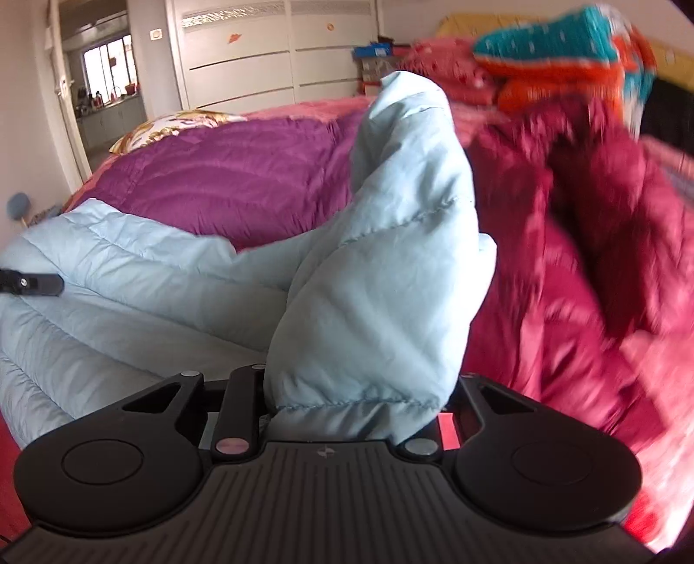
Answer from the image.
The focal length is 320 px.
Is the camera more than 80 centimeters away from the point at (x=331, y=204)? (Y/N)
N
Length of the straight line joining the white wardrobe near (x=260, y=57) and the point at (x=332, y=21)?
63.1 centimeters
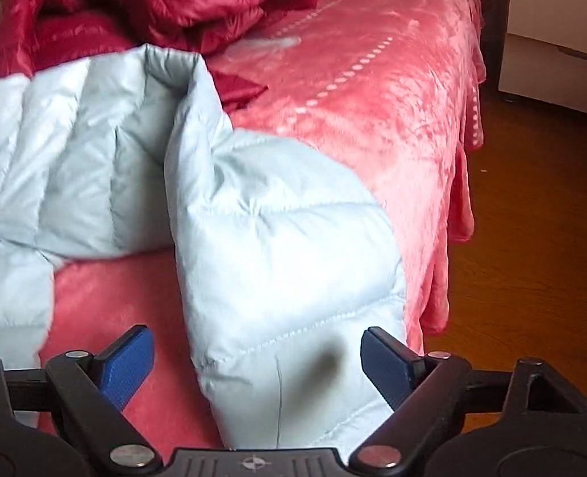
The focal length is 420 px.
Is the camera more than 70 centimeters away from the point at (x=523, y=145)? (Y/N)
Y
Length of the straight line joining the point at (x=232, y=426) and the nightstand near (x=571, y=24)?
124.1 centimeters
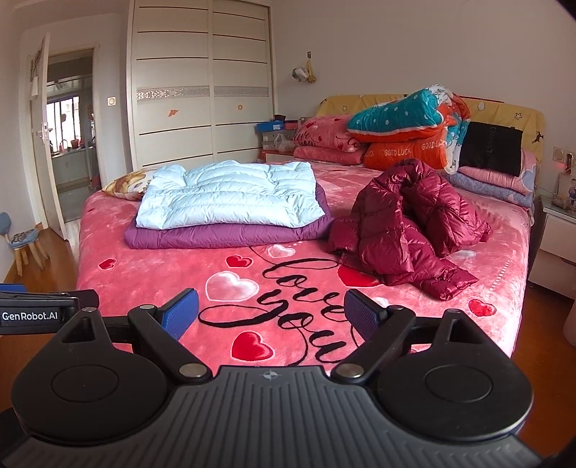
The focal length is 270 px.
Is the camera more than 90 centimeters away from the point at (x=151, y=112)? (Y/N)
Y
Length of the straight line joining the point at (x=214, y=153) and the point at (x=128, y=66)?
125.8 centimeters
